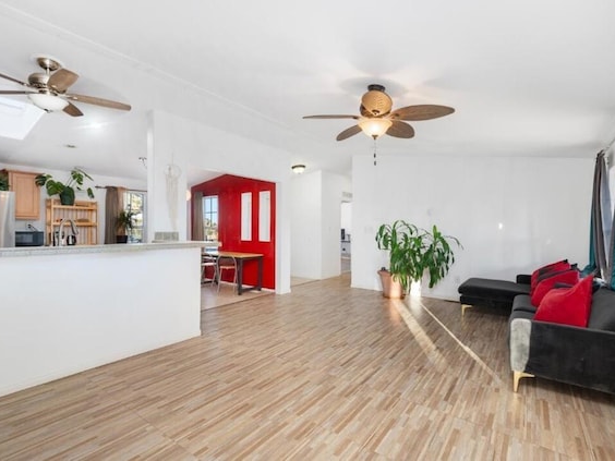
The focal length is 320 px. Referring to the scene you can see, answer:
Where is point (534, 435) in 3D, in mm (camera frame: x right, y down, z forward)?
(1446, 1302, 1947)

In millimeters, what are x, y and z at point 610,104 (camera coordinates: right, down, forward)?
(2882, -1204, 2883)

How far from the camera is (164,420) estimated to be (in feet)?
7.11

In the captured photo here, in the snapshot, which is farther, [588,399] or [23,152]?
[23,152]

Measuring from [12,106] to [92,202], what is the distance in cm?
271

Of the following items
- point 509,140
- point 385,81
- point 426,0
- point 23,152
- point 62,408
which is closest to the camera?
point 426,0

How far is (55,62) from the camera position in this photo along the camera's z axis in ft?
9.39

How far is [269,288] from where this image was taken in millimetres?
6318

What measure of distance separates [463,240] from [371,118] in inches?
147

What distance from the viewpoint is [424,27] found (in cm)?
204

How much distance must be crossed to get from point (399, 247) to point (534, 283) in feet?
6.98

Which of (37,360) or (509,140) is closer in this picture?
(37,360)

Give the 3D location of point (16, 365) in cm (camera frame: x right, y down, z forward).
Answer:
(-225, 105, 256)

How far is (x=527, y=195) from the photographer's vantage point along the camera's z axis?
531cm

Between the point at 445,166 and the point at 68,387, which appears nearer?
the point at 68,387

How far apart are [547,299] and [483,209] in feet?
10.5

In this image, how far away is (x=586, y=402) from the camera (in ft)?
7.59

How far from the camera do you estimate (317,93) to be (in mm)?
3258

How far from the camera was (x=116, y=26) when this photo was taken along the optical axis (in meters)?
2.37

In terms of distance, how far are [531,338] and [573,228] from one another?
148 inches

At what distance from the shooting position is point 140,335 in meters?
3.29

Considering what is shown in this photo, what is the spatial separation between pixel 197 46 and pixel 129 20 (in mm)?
465

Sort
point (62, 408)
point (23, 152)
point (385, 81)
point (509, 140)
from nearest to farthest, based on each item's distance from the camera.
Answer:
point (62, 408), point (385, 81), point (509, 140), point (23, 152)
